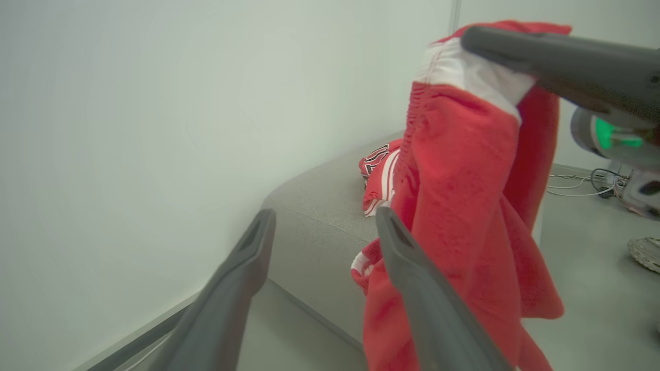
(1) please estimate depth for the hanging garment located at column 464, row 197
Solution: 10.9 centimetres
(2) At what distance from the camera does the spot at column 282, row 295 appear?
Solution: 72.7 centimetres
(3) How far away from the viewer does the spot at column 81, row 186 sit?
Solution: 42.0 centimetres
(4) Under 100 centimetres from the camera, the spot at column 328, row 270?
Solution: yes
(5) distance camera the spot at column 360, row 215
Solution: 45.9 centimetres
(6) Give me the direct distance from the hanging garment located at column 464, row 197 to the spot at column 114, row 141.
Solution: 57.3 centimetres
